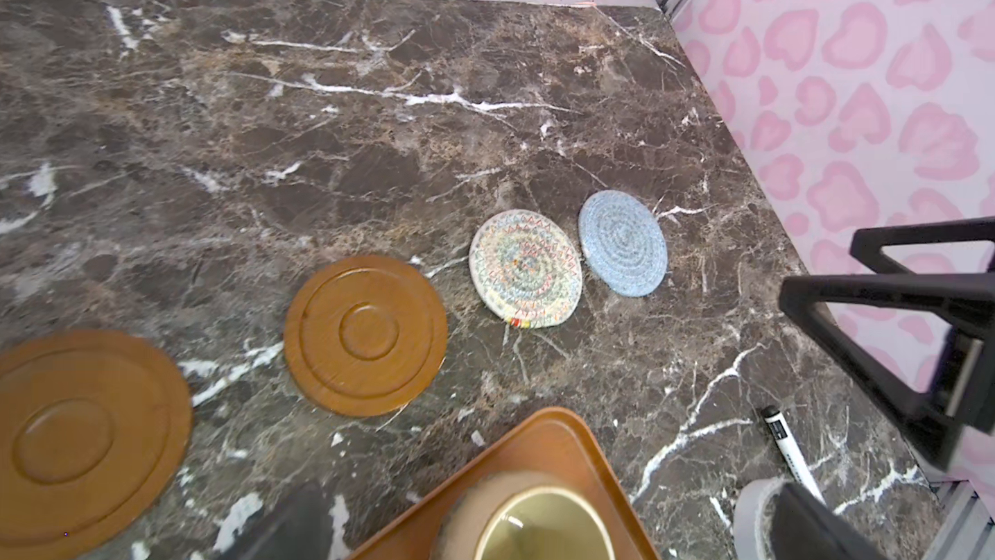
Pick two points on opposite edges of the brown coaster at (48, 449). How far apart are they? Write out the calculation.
True size ≈ 10.8 cm
Edges: (3, 353), (93, 547)
Size in the image = √((93 − 3)² + (547 − 353)²) = 214 px
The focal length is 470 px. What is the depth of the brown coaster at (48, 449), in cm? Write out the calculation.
Depth = focal length × true size / size in the image = 470 × 10.8 / 214 = 23.7 cm
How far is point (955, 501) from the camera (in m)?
0.546
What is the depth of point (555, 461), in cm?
35.7
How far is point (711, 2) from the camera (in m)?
0.704
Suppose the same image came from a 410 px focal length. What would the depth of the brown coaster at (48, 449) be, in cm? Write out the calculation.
Depth = focal length × true size / size in the image = 410 × 10.8 / 214 = 20.7 cm
